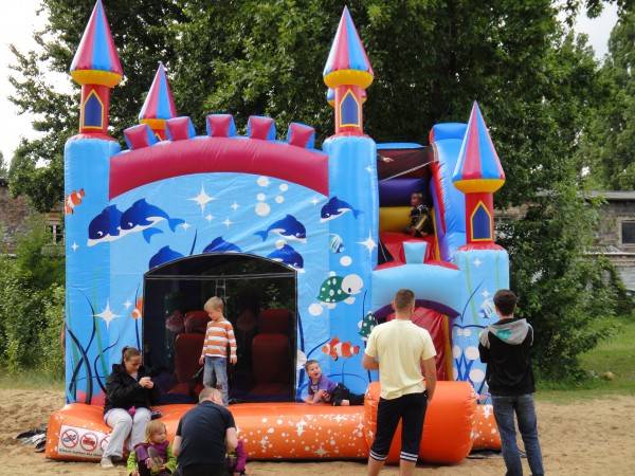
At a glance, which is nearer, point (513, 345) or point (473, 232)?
point (513, 345)

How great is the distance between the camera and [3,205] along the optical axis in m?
21.6

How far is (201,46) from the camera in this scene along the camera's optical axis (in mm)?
14477

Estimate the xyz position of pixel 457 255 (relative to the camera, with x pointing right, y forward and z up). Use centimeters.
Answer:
(127, 657, -16)

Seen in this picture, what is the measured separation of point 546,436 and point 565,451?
71 centimetres

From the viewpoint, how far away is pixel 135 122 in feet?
51.2

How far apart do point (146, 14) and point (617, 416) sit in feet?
43.6

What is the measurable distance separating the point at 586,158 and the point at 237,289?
2213cm

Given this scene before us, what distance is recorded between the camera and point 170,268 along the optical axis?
22.9ft

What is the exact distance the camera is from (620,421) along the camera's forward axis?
313 inches

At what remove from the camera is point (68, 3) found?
15.8m

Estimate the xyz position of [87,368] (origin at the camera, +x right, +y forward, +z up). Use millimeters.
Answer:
(-2116, 6688, -1202)

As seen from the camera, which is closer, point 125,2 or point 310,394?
point 310,394

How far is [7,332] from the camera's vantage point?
13602mm

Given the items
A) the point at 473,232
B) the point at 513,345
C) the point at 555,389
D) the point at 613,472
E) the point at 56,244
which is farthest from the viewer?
the point at 56,244

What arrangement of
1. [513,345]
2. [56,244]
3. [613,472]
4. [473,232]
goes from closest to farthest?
[513,345] < [613,472] < [473,232] < [56,244]

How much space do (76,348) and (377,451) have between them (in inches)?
136

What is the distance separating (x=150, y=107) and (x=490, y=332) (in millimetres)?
5846

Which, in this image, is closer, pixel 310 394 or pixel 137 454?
pixel 137 454

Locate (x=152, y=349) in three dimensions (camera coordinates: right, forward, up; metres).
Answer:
(-1.66, 7.32, -1.12)

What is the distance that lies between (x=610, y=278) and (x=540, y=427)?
8726 mm

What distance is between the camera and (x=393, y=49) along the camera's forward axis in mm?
11547

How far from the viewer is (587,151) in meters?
27.5
